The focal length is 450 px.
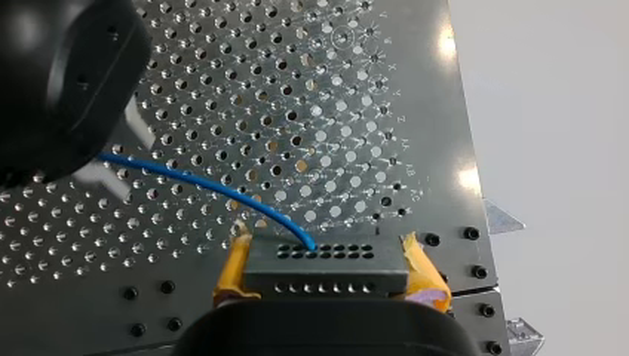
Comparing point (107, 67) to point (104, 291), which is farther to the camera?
point (104, 291)

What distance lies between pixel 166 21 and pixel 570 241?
0.362 meters

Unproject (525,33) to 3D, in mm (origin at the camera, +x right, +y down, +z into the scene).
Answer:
(161, -121, 346)

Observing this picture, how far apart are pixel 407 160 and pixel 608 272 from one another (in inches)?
7.34

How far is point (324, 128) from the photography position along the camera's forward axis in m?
0.346

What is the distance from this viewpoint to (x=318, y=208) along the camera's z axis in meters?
0.348

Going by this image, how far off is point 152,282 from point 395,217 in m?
0.200

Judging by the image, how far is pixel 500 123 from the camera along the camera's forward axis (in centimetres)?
35.3

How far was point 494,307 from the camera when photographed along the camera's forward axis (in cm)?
34.3

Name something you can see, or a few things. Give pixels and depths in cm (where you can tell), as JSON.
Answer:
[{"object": "silver perforated metal table", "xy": [334, 111], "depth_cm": 34.5}, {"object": "thin blue cable", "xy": [201, 184]}]

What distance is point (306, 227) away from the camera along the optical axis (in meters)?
0.349

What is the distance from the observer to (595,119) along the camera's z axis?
0.351 m

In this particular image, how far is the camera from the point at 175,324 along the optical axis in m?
0.358

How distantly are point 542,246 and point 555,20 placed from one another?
0.580 feet

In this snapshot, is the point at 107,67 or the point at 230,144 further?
the point at 230,144

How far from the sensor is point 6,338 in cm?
36.6

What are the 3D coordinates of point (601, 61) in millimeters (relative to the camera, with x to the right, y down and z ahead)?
(221, -100, 347)
